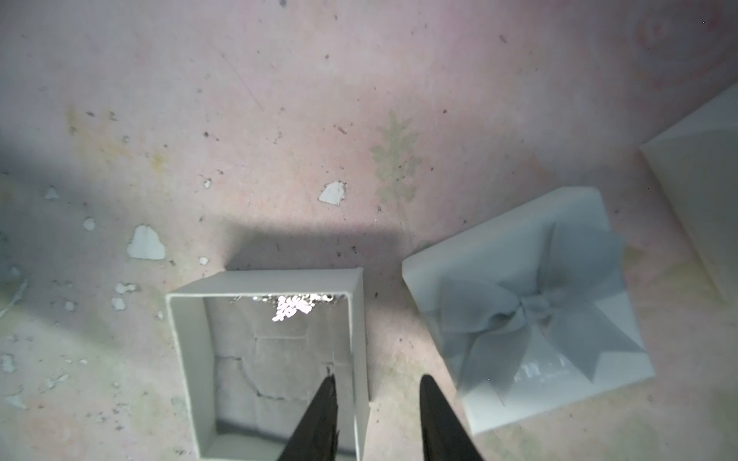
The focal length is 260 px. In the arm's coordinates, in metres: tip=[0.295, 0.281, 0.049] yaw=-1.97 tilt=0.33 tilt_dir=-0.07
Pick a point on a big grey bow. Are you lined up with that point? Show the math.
Big grey bow: pixel (488, 319)
Spot straight below the gripper: (381, 337)
Gap right in the picture ~ 0.040 m
Gap up in the picture ~ 0.023 m
Picture right, in the arm's axes = (cos(yaw), sin(yaw)) = (cos(-1.97), sin(-1.97)) = (-0.389, -0.921)
Picture up, in the arm's axes = (-sin(yaw), cos(yaw)) = (0.921, -0.389)
Move = gap right * picture right + gap up * picture up = 0.040 * (-0.389, -0.921) + 0.023 * (0.921, -0.389) = (0.006, -0.046) m
Goal = tip + move = (0.295, 0.281) + (0.006, -0.046) = (0.301, 0.235) m
Distance to move = sqrt(0.006**2 + (-0.046)**2) = 0.046 m
Lined up (within 0.02 m)? 0.046 >= 0.02, so no
